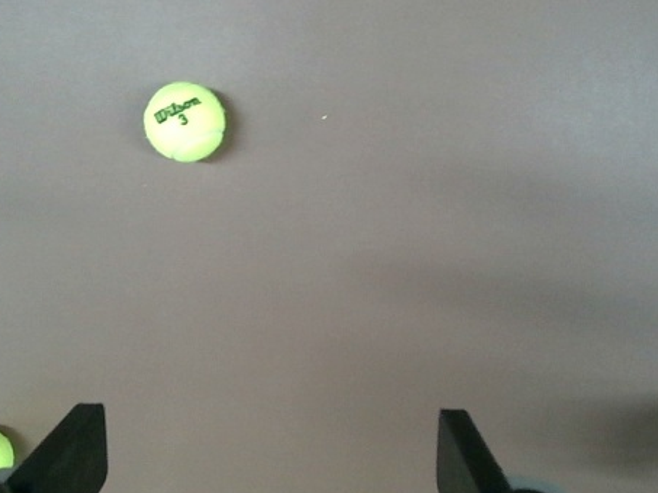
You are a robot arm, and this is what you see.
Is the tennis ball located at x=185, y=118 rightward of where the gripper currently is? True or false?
false
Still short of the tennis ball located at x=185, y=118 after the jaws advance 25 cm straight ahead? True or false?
true
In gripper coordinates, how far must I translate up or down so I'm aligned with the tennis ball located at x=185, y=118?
12.5 cm up
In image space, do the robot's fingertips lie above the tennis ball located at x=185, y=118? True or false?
false
